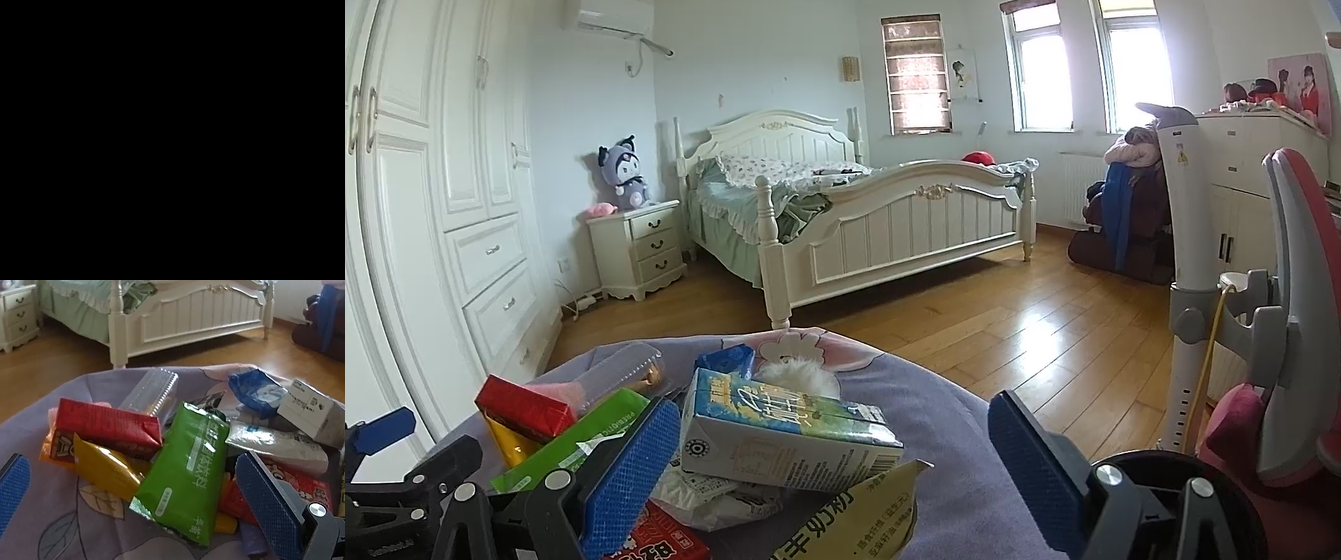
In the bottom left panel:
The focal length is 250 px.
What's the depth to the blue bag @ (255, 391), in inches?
about 11 inches
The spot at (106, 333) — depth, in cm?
about 146 centimetres
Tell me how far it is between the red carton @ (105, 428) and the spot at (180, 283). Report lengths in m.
about 1.62 metres
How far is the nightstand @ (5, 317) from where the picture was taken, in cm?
about 181 centimetres
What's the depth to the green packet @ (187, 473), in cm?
about 20 centimetres
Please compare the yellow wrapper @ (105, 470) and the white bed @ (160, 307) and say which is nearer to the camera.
the yellow wrapper
